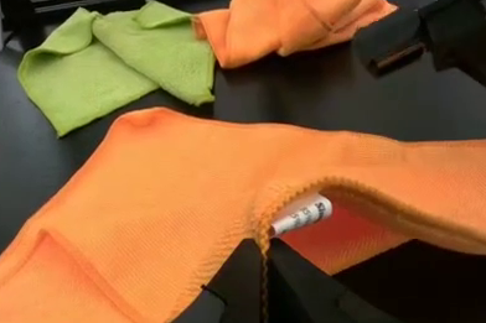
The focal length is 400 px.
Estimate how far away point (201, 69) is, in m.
0.388
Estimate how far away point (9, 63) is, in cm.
49.2
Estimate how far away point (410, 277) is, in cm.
21.1
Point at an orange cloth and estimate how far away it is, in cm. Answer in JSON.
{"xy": [187, 180], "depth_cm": 27.9}
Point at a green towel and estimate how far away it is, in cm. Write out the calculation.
Pixel: (115, 55)
Edges: (21, 83), (203, 42)
Size in pixels = √((203 - 21)² + (83 - 42)²) = 187 px
Real size ≈ 20.2 cm
Depth = focal length × real size / size in pixels = 400 × 20.2 / 187 = 43.2 cm
